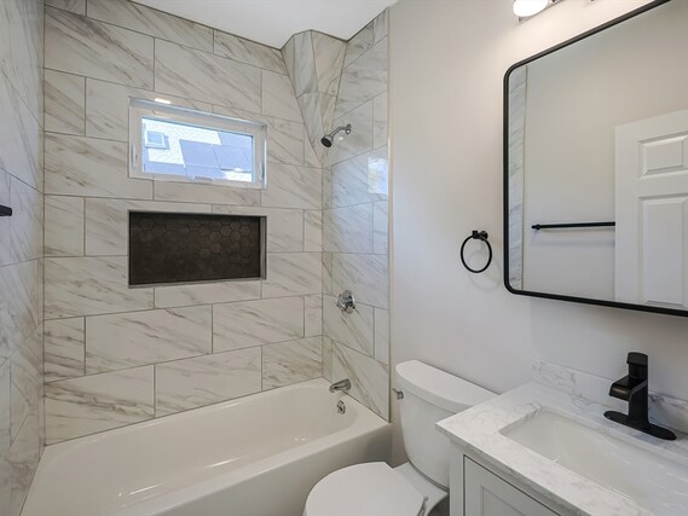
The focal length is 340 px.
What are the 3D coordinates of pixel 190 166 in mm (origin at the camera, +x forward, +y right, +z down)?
(2147, -949, -569)

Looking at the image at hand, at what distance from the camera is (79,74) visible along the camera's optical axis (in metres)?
1.80

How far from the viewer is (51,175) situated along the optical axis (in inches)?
68.4

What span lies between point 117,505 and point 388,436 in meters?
1.42

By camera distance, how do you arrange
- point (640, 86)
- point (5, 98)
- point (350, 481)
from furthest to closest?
point (350, 481), point (5, 98), point (640, 86)

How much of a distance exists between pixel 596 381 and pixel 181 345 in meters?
2.03

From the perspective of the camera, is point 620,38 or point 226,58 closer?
point 620,38

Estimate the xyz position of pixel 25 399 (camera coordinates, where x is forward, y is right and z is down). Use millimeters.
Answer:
(1404, -1278, 569)

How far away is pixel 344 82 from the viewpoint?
2233mm

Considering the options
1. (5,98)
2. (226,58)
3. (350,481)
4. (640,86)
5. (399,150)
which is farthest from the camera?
(226,58)

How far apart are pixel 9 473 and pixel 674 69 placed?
2388 millimetres

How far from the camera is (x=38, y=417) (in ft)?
5.36

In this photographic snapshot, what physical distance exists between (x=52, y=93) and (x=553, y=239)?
7.78ft

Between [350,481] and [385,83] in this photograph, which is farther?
[385,83]

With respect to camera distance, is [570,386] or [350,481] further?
[350,481]

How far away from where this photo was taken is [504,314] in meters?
1.36

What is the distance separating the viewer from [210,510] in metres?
1.41

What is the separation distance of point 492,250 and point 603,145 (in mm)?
503

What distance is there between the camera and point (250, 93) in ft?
7.40

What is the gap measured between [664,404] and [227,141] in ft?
7.96

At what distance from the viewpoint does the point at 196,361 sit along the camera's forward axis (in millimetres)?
2113

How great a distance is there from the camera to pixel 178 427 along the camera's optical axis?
2009 millimetres

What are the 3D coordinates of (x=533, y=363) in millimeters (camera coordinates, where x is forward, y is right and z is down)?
(1264, 701, 388)
